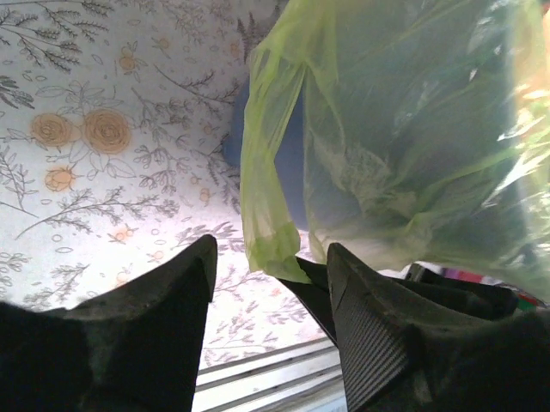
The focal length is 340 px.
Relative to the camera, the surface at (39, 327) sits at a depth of 4.3 cm.
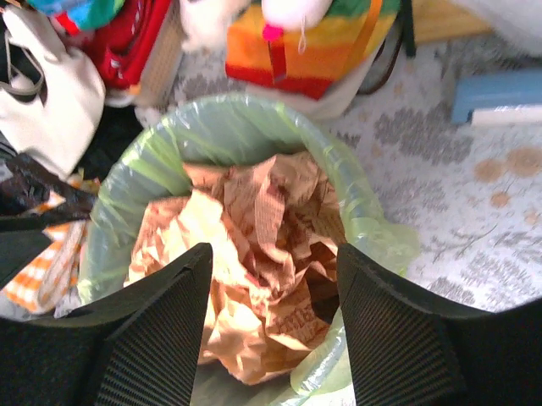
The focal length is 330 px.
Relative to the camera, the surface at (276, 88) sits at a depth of 50.8 cm.
